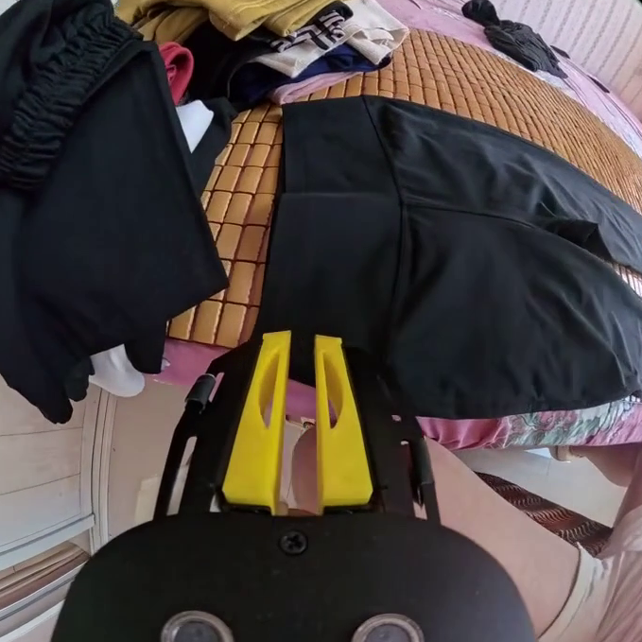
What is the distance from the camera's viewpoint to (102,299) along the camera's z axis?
0.150 metres

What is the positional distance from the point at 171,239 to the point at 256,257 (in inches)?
3.56

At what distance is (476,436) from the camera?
0.778 ft

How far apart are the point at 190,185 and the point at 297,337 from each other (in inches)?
5.67

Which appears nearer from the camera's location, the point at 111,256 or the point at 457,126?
the point at 111,256

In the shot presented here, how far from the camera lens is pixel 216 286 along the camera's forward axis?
0.183 meters

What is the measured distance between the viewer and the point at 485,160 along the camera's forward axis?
26.4 cm

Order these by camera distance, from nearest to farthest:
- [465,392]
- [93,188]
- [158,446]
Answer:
[93,188]
[465,392]
[158,446]

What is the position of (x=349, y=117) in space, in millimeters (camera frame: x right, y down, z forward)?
(39, -254, 278)

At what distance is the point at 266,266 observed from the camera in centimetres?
23.5

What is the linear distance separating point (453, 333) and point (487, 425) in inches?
4.31

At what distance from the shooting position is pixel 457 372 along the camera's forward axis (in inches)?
8.51

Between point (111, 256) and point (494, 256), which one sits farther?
point (494, 256)

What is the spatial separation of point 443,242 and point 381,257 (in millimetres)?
64

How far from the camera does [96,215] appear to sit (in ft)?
0.434

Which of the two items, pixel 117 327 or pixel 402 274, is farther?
pixel 402 274

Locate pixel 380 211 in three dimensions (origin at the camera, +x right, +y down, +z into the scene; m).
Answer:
(0.058, -0.105, 0.241)

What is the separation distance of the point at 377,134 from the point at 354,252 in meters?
0.171

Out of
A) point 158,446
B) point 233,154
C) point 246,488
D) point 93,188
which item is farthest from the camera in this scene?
point 158,446

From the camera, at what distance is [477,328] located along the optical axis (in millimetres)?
220

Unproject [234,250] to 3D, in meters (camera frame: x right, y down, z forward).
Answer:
(-0.083, -0.069, 0.244)

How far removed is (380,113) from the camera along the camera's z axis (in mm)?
280

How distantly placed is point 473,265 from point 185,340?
0.278 meters
